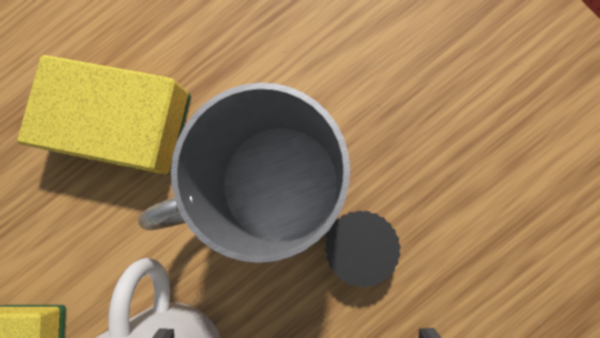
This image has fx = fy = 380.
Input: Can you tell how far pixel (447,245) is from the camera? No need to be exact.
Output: 0.27 m
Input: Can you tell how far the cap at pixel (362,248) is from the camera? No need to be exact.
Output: 0.25 m
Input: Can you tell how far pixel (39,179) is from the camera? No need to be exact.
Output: 0.29 m
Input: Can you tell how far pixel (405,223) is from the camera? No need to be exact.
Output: 0.27 m
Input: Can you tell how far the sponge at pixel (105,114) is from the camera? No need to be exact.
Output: 0.26 m
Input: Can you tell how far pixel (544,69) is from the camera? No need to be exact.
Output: 0.28 m
